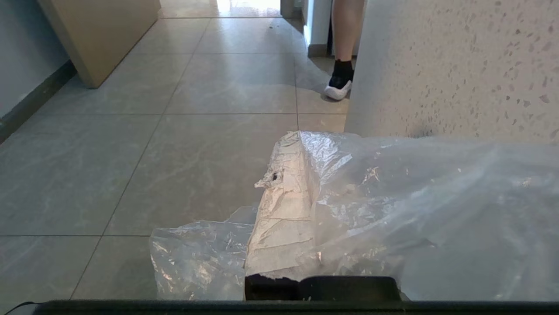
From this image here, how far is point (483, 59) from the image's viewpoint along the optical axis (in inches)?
6.71

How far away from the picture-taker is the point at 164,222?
2.947 ft

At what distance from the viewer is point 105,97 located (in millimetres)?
1410

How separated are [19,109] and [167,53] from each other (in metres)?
0.818

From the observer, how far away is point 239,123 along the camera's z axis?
4.123 ft

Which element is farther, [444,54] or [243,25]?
[243,25]

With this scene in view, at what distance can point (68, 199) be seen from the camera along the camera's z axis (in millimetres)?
962

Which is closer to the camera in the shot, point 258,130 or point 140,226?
point 140,226

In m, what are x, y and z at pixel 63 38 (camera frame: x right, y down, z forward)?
(-0.982, -0.545, 1.268)

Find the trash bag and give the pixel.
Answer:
[415, 197]

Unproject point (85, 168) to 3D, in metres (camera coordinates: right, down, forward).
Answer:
(-0.740, 0.038, 1.066)

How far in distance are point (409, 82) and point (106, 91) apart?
1.582 m

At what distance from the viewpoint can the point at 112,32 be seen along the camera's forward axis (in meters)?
1.588

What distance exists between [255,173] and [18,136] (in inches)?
41.13

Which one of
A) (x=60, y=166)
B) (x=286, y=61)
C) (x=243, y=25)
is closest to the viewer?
(x=60, y=166)

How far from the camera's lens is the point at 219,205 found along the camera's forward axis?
945mm

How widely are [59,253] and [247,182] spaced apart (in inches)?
23.51

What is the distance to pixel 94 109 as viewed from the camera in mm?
1336
